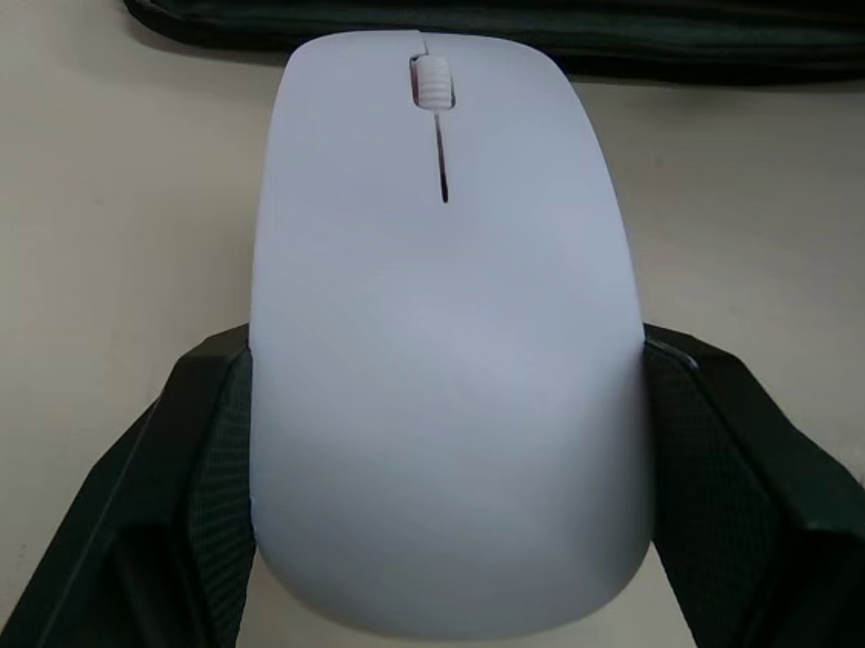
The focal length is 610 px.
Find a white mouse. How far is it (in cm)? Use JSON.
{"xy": [450, 447], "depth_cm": 7.5}
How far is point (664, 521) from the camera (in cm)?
7.9
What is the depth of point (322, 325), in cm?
8.1
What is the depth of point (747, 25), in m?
0.230
